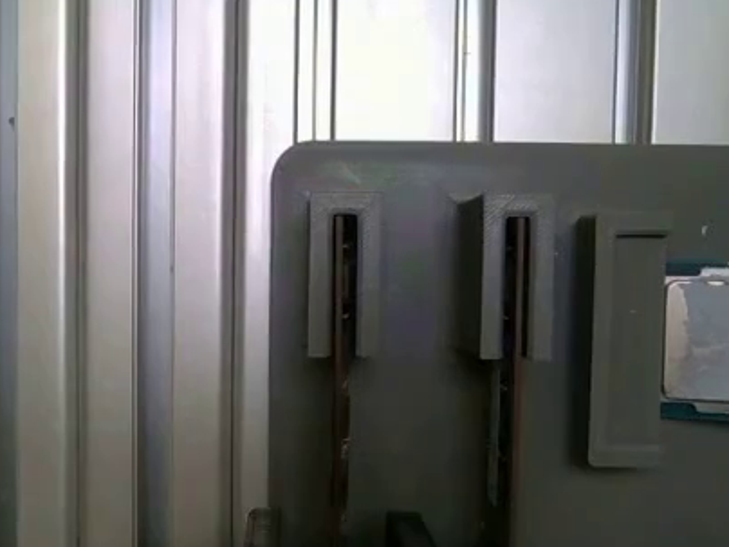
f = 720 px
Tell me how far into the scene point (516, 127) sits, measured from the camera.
179 millimeters.
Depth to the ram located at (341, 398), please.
167 millimeters.
